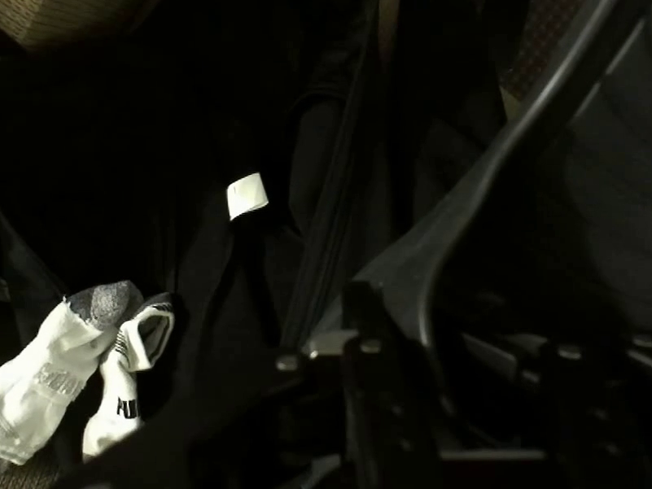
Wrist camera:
The camera is separated from point (112, 375) by 19.3 inches.
The camera is separated from point (393, 49) by 24.8 inches.
The camera is separated from point (321, 140) by 20.6 inches.
The camera is separated from point (373, 308) by 5.6 inches.
The camera is separated from point (448, 144) by 22.9 inches.
The camera is separated from point (358, 112) by 20.0 inches.
Along the camera's viewing axis, point (8, 45) is 14.8 inches out.
